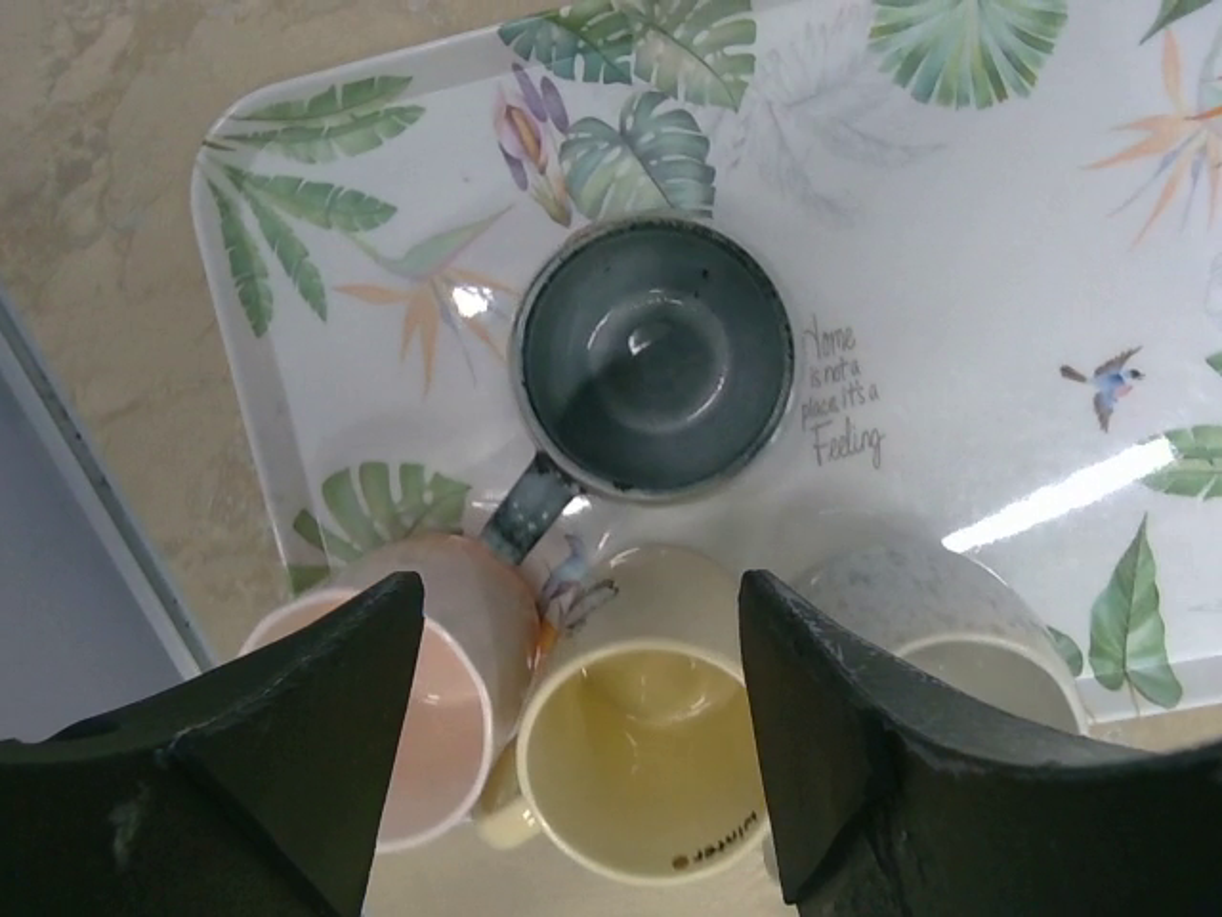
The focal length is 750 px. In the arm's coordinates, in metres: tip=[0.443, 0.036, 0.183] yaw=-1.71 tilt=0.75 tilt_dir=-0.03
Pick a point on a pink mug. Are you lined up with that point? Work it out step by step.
Pink mug: at (430, 707)
Spot straight below the gripper: (633, 491)
Gap right in the image ≈ -0.076 m
Gap up in the image ≈ -0.080 m
Image right, in the arm's axes = (cos(yaw), sin(yaw)) = (cos(-1.71), sin(-1.71)) = (-0.139, -0.990)
Image up, in the arm's axes = (-sin(yaw), cos(yaw)) = (0.990, -0.139)
Move = gap right × image right + gap up × image up = -0.076 × (-0.139, -0.990) + (-0.080) × (0.990, -0.139) = (-0.069, 0.086) m
Goal = tip + move = (0.443, 0.036) + (-0.069, 0.086) = (0.374, 0.122) m
Distance to move = √((-0.069)² + 0.086²) = 0.110 m
Lined up (within 0.02 m)? 0.110 ≥ 0.02, so no
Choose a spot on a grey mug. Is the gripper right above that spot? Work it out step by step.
Grey mug: at (653, 358)
Spot straight below the gripper: (633, 491)
Gap right in the image ≈ 0.009 m
Gap up in the image ≈ 0.054 m
Image right, in the arm's axes = (cos(yaw), sin(yaw)) = (cos(-1.71), sin(-1.71)) = (-0.139, -0.990)
Image up, in the arm's axes = (-sin(yaw), cos(yaw)) = (0.990, -0.139)
Move = gap right × image right + gap up × image up = 0.009 × (-0.139, -0.990) + 0.054 × (0.990, -0.139) = (0.052, -0.016) m
Goal = tip + move = (0.443, 0.036) + (0.052, -0.016) = (0.495, 0.020) m
Distance to move = √(0.052² + (-0.016)²) = 0.054 m
Lined up (within 0.02 m)? 0.054 ≥ 0.02, so no
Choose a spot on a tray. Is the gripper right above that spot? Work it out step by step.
Tray: at (955, 230)
Spot straight below the gripper: (633, 491)
Gap right in the image ≈ 0.124 m
Gap up in the image ≈ 0.104 m
Image right, in the arm's axes = (cos(yaw), sin(yaw)) = (cos(-1.71), sin(-1.71)) = (-0.139, -0.990)
Image up, in the arm's axes = (-sin(yaw), cos(yaw)) = (0.990, -0.139)
Move = gap right × image right + gap up × image up = 0.124 × (-0.139, -0.990) + 0.104 × (0.990, -0.139) = (0.086, -0.137) m
Goal = tip + move = (0.443, 0.036) + (0.086, -0.137) = (0.529, -0.101) m
Distance to move = √(0.086² + (-0.137)²) = 0.162 m
Lined up (within 0.02 m)? 0.162 ≥ 0.02, so no
